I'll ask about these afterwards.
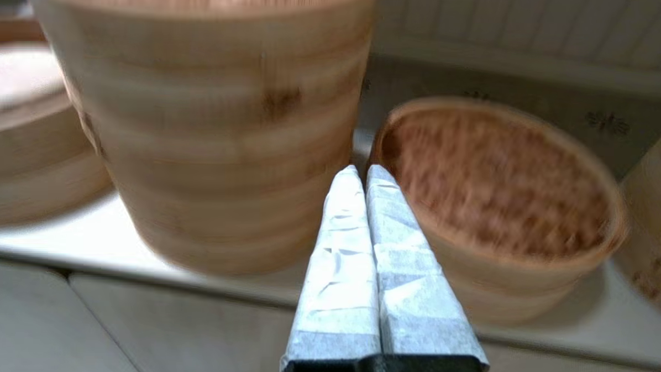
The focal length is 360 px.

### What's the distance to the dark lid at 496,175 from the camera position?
About 396 millimetres from the camera.

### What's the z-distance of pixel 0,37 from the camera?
Roughly 484 millimetres from the viewpoint.

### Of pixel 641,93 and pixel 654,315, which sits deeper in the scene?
Looks like pixel 641,93.

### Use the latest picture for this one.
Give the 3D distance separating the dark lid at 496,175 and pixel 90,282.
Roughly 485 millimetres.

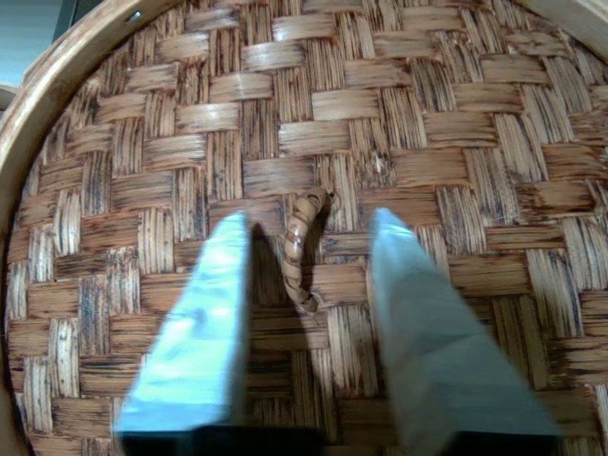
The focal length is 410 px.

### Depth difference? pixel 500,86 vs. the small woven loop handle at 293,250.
Estimated 24 millimetres.

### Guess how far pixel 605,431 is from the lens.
The camera is 127 millimetres from pixel 605,431.

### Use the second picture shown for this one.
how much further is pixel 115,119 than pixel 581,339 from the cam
Something like 30 millimetres.

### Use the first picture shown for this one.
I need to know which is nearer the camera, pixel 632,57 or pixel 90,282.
It's pixel 90,282.

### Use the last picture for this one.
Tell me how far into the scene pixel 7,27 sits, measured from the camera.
Somewhere near 486 millimetres.

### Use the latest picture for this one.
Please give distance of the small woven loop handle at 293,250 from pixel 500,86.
~99 millimetres

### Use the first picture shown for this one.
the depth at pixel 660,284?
Depth: 396 millimetres.

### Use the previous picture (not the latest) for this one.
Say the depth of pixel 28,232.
Maybe 405 millimetres.

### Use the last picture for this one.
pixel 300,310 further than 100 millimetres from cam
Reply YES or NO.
YES.

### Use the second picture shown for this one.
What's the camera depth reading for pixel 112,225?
That's 149 millimetres.

